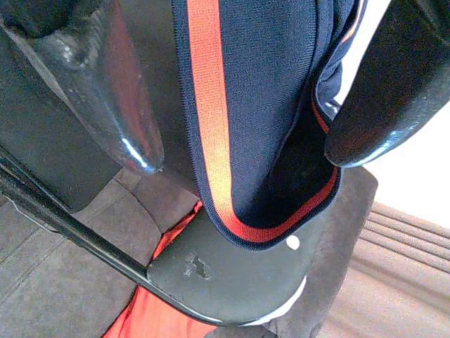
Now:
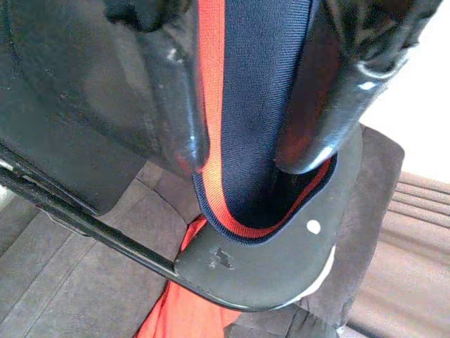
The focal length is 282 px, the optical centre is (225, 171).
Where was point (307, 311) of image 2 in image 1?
[275, 334]
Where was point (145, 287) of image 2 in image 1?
[111, 296]
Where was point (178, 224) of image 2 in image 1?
[152, 232]
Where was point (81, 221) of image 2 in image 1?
[51, 214]
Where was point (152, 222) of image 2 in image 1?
[126, 227]
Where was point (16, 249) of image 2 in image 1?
out of view
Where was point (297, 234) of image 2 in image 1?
[276, 249]
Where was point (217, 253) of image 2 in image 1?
[194, 261]
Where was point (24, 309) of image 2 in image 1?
out of view
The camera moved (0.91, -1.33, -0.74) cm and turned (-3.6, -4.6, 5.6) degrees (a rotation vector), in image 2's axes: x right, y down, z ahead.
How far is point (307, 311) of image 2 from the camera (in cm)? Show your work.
In image 1: (275, 334)
Lens distortion: small
With the camera's turn undone = (275, 334) rotated by (3.6, 4.6, -5.6) degrees = (311, 307)
Shift in x = 311 - 307 = 4 px, too small to triangulate
Depth by eye ≈ 73.7 cm
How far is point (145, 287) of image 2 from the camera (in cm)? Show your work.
In image 1: (111, 296)
Lens distortion: small
With the camera's turn undone = (111, 296) rotated by (3.6, 4.6, -5.6) degrees = (150, 281)
Shift in y = 281 - 287 = -6 px, too small to triangulate
Depth by eye ≈ 53.0 cm
